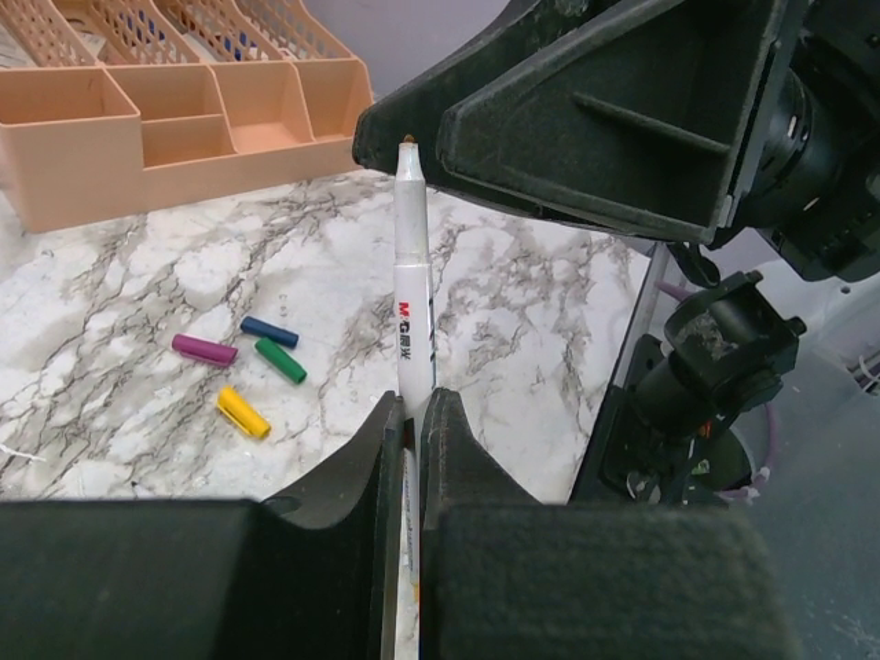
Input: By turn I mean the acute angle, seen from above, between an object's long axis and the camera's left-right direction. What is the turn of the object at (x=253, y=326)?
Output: Around 9°
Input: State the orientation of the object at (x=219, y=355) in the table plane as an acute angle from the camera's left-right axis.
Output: Around 6°
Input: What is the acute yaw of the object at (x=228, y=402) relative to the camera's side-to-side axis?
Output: Around 34°
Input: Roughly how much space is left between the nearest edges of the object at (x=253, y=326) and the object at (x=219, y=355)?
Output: Around 0.023 metres
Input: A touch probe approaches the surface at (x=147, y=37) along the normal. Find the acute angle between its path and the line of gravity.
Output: Around 88°
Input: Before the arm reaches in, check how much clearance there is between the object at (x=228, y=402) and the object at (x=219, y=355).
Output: Around 0.023 metres
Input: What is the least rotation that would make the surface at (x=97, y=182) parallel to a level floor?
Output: Around 89°
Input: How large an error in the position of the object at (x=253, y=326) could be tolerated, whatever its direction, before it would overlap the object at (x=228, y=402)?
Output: Around 0.054 metres
